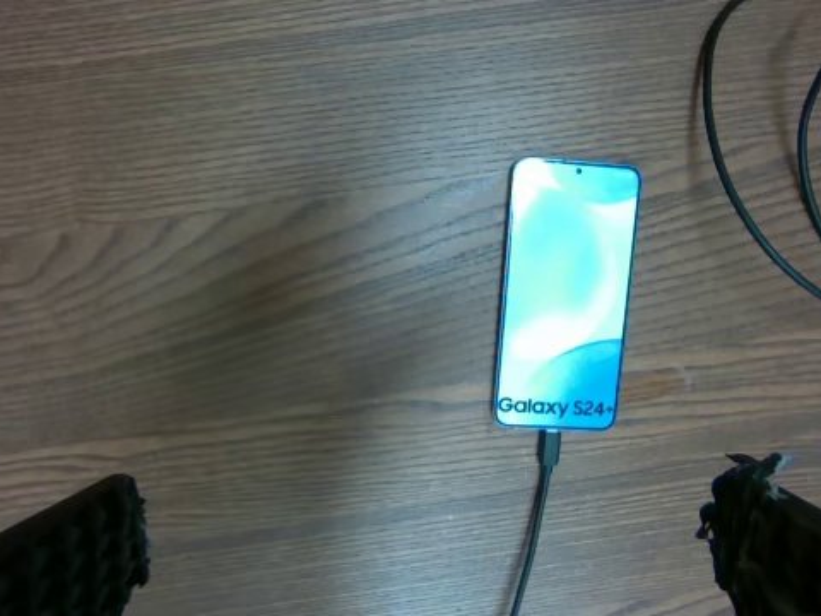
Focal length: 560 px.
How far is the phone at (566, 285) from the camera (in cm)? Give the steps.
Physical size ≈ 15.7 cm
Edge pixels: (555, 428), (577, 162)
Size in pixels = sqrt((577 - 555)^2 + (428 - 162)^2) = 267 px
Distance from the camera = focal length * physical size / size in pixels = 560 * 15.7 / 267 = 32.9 cm
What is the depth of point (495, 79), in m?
0.316
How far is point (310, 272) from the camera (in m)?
0.323
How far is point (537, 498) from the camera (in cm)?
34.9
